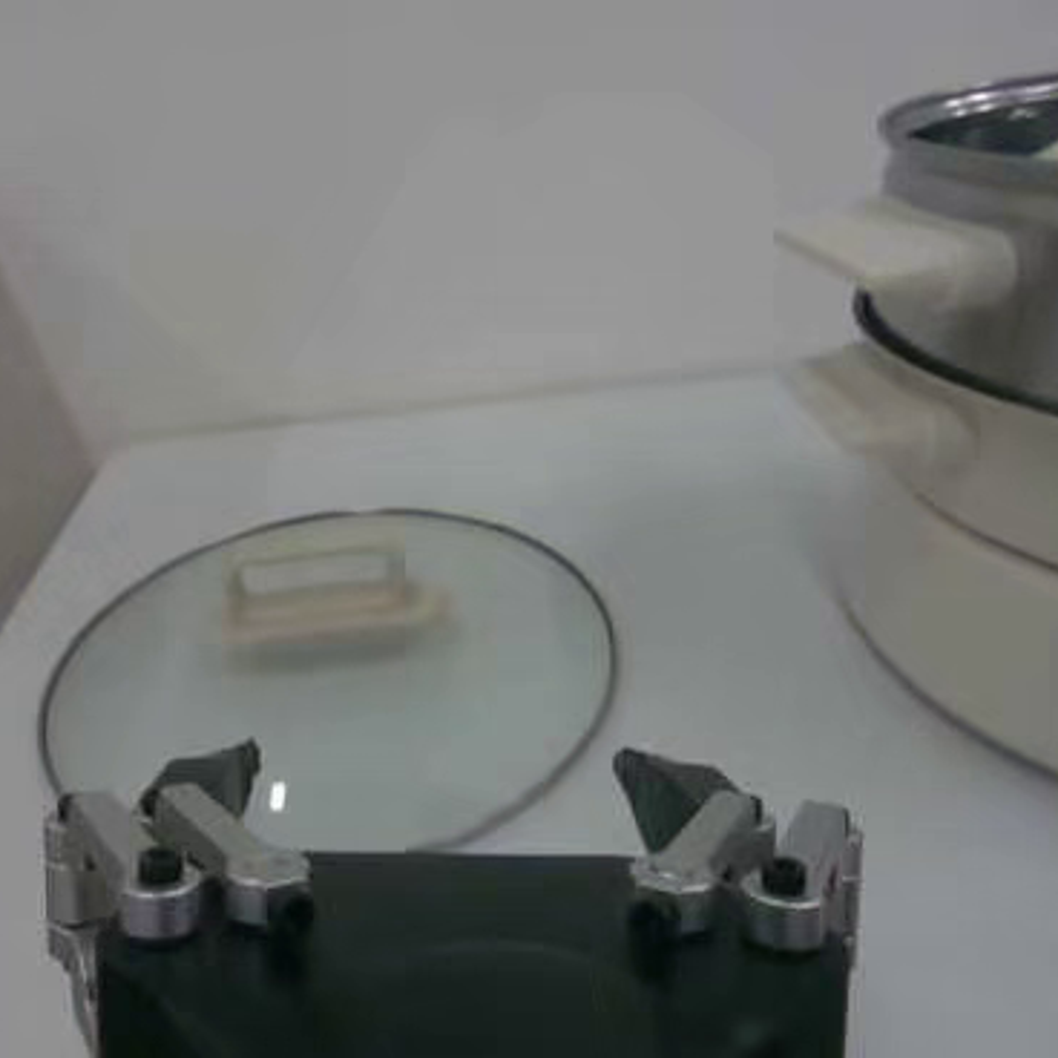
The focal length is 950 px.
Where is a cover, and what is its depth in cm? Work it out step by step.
Location: (326, 662)
Edges: (47, 679), (616, 679)
Apparent span = 616 - 47 = 569 px
Real span ≈ 28.8 cm
Distance = focal length × real span / apparent span = 950 × 28.8 / 569 = 48.1 cm
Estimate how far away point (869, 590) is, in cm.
42.8
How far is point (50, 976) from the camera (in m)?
0.34
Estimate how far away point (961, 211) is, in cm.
30.8
